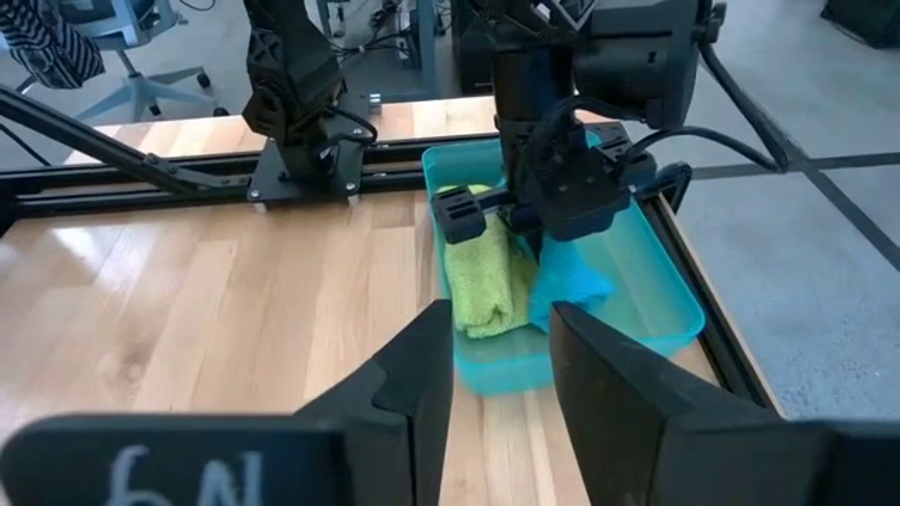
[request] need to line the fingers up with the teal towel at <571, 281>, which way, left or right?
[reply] Right
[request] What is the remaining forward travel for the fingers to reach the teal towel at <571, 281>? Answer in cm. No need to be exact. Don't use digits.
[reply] Twenty-five centimetres
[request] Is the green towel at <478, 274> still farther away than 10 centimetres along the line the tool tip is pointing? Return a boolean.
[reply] True
